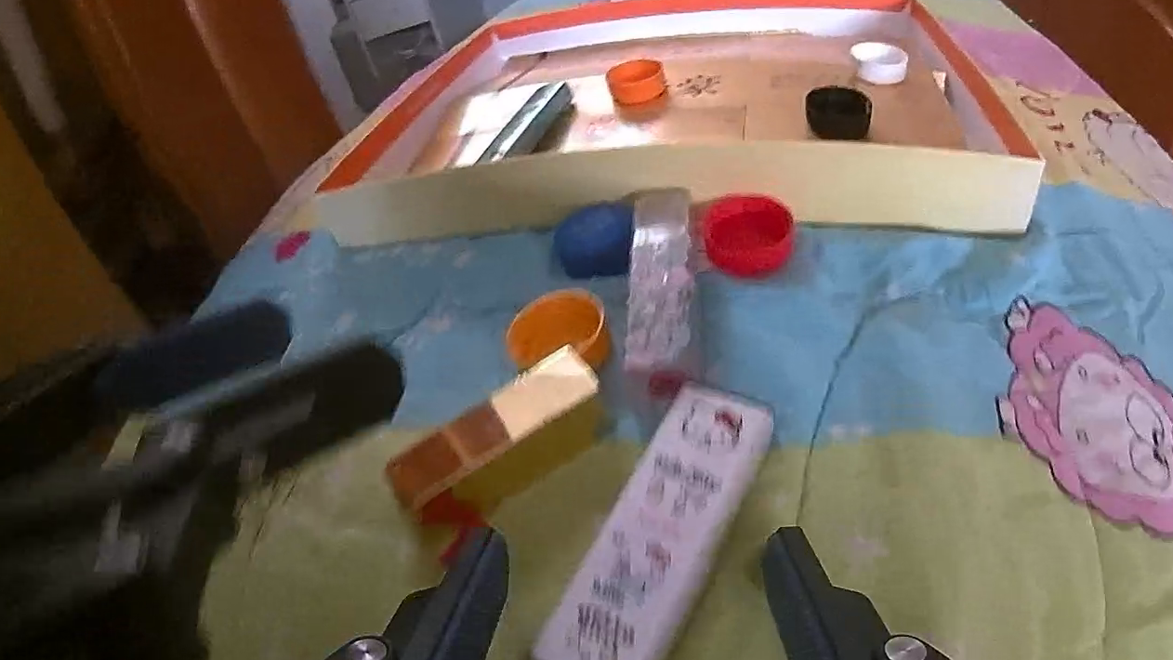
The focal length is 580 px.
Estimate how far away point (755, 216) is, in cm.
18.8
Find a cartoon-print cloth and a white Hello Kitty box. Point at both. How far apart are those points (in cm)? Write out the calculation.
Cartoon-print cloth: at (1057, 443), depth ~ 12.5 cm
White Hello Kitty box: at (612, 628), depth ~ 11.0 cm
Offset in the image plane ~ 12.3 cm
Depth offset = 12.5 - 11.0 = 1.5 cm
Distance = sqrt(offset in the image plane**2 + depth offset**2) = sqrt(12.3**2 + 1.5**2) = 12.4 cm
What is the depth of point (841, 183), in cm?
17.6
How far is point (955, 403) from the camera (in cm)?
13.8
